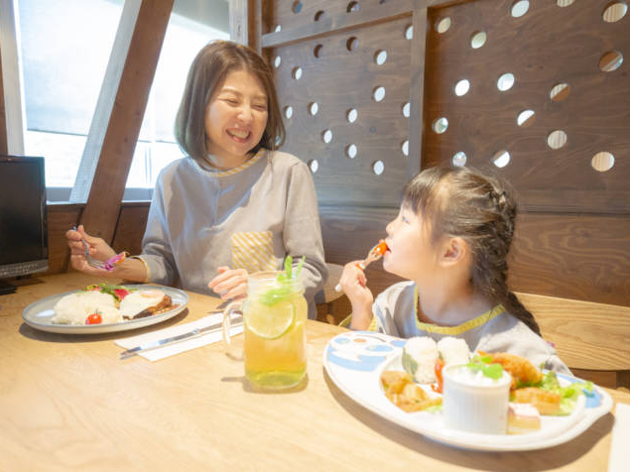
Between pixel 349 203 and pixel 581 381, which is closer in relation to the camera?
pixel 581 381

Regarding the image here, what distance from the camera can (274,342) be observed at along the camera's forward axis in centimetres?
67

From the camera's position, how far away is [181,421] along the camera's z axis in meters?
0.60

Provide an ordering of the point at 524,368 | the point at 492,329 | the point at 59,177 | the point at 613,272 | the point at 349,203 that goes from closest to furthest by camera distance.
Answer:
the point at 524,368 → the point at 492,329 → the point at 613,272 → the point at 349,203 → the point at 59,177

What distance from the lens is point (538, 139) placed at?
1.57 metres

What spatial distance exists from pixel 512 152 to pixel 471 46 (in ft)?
1.55

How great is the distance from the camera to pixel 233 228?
4.89ft

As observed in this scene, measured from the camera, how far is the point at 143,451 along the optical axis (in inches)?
20.9

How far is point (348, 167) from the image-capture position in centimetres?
212

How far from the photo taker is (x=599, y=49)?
1.44 meters

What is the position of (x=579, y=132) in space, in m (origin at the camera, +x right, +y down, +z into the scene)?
(0.93, -0.37, 1.49)

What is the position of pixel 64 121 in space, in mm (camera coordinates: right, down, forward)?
(-1677, -768, 2796)

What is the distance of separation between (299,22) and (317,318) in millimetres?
1588

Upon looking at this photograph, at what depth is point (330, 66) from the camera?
2.16m

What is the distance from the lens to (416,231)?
1.01 meters

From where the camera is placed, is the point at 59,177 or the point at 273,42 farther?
the point at 59,177

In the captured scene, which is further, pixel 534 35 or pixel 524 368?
pixel 534 35

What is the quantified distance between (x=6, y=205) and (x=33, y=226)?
0.37ft

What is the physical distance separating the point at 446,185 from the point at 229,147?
800 mm

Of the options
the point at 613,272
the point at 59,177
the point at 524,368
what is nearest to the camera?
the point at 524,368

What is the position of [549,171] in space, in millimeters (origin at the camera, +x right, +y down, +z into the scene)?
(864, -240, 1554)

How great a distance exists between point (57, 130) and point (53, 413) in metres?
2.68

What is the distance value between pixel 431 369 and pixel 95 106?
6.21ft
